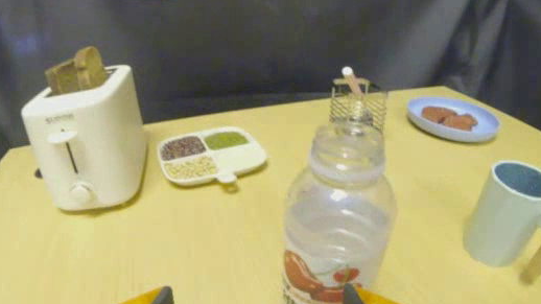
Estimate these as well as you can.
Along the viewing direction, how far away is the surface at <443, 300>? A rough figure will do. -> Approximately 268 mm.
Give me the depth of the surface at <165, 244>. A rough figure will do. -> Approximately 341 mm.
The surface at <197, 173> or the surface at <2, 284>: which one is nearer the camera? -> The surface at <2, 284>.
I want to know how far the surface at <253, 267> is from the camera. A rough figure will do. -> Approximately 314 mm.
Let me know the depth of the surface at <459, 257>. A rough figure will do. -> Approximately 318 mm.
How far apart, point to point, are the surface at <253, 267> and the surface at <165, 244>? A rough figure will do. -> Approximately 100 mm.
